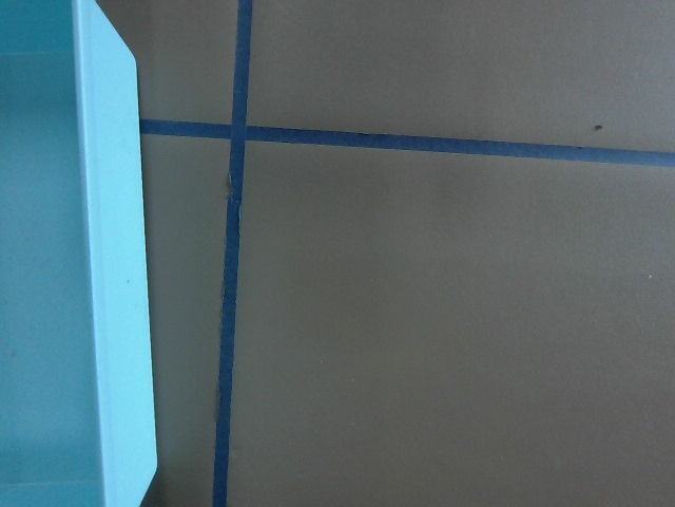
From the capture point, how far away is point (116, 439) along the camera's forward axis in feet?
0.868

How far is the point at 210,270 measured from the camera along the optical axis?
13.73 inches

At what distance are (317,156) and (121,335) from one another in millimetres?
174

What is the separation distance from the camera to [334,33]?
0.346 meters

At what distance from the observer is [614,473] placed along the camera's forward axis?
369 mm

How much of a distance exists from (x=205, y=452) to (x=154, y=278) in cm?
13.1

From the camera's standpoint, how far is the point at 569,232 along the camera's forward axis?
36.0 cm

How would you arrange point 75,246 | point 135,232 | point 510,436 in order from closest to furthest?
point 135,232 < point 75,246 < point 510,436

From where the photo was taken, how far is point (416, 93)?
350 mm

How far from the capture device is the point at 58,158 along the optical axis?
33.9cm

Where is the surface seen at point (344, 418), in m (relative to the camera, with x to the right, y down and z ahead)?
(0.004, 0.122, 0.358)

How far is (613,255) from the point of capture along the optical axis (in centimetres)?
36.2

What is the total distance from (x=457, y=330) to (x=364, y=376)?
0.076 meters

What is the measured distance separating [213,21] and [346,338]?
9.59 inches

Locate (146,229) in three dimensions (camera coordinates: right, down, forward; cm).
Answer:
(-13.6, -1.6, 34.5)

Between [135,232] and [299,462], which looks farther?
[299,462]

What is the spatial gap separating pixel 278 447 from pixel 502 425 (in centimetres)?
16.6

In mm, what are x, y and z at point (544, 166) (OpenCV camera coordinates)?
(151, -63, 357)

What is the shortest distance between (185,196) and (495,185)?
0.733ft

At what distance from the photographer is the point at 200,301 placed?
1.146 ft

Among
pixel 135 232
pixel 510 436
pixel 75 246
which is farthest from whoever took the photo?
pixel 510 436

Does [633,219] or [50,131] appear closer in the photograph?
[50,131]

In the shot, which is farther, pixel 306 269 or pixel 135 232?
pixel 306 269
